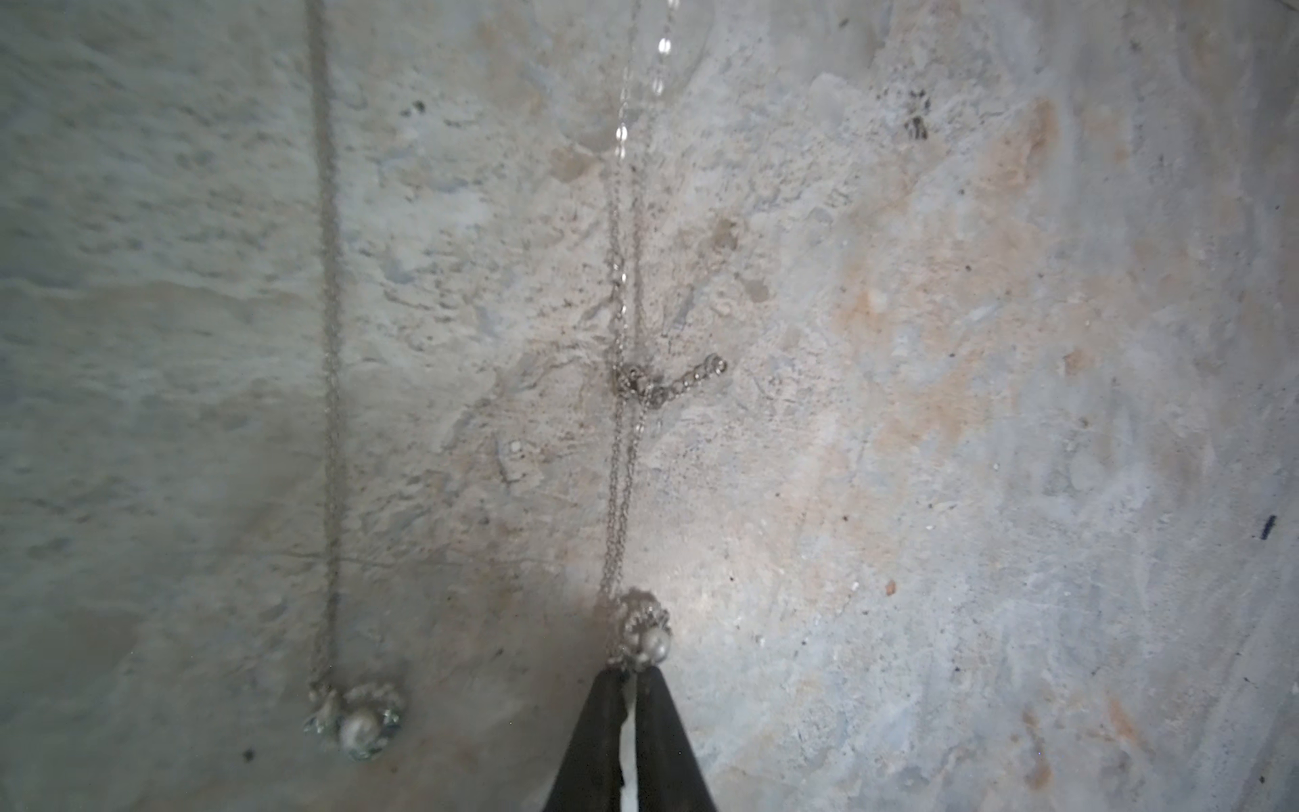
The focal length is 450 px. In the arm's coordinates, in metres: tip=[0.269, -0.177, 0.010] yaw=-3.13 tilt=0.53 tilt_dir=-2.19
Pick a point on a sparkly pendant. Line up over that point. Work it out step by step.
Sparkly pendant: pixel (354, 720)
Going straight down, the gripper lands at: (626, 676)
Gap right in the picture ≈ -0.051 m
Gap up in the picture ≈ 0.004 m
Picture right, in the arm's axes = (cos(yaw), sin(yaw)) = (cos(-3.13), sin(-3.13)) = (-1.000, -0.012)
Picture up, in the arm's axes = (-sin(yaw), cos(yaw)) = (0.012, -1.000)
Move = gap right * picture right + gap up * picture up = -0.051 * (-1.000, -0.012) + 0.004 * (0.012, -1.000) = (0.051, -0.003) m
Target = tip + move = (0.269, -0.177) + (0.051, -0.003) = (0.320, -0.180) m
Length of the move = sqrt(0.051^2 + (-0.003)^2) = 0.051 m
Lined up before the move (within 0.02 m)? 0.051 >= 0.02, so no
